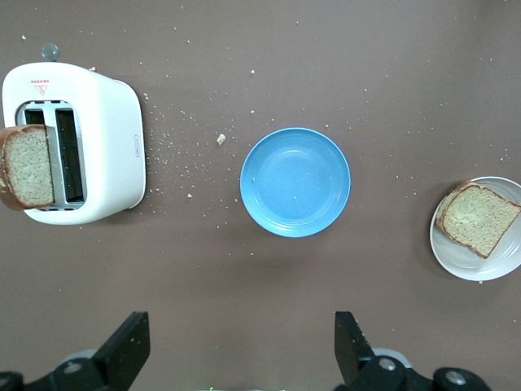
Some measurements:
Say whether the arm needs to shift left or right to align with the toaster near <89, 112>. Left
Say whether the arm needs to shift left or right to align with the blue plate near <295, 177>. Right
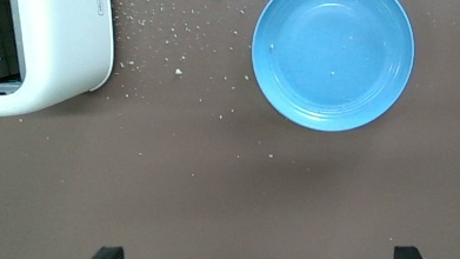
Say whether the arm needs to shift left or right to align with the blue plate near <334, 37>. Right
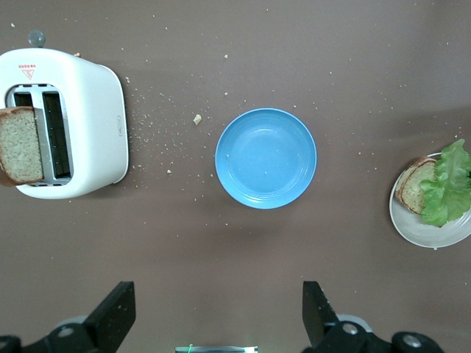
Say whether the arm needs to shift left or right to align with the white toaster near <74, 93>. Left
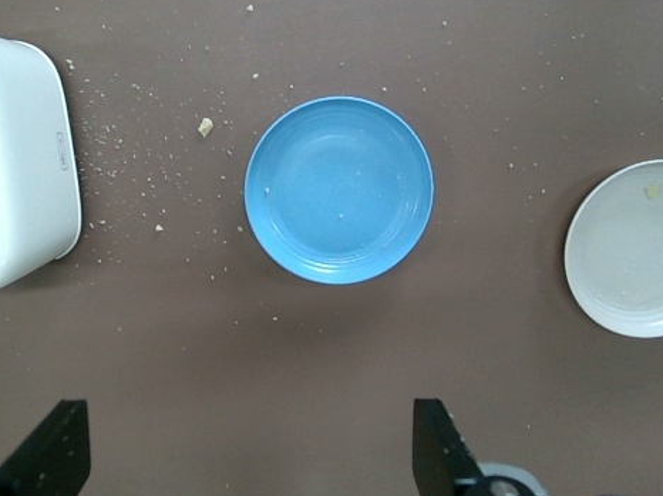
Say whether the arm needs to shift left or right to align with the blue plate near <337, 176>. Right
